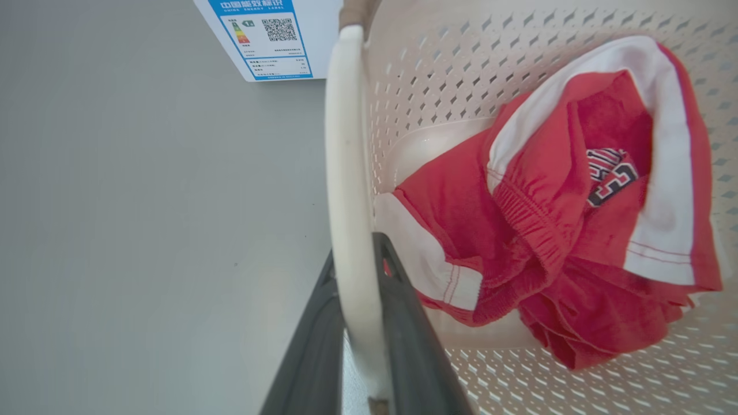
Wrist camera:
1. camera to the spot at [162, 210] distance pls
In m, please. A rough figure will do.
0.24 m
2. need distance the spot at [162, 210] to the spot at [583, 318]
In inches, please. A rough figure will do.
13 in
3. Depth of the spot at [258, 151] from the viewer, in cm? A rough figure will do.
25 cm
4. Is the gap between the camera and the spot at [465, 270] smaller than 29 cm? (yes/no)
yes
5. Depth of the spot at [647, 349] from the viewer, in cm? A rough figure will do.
17 cm
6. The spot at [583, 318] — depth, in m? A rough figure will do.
0.17 m
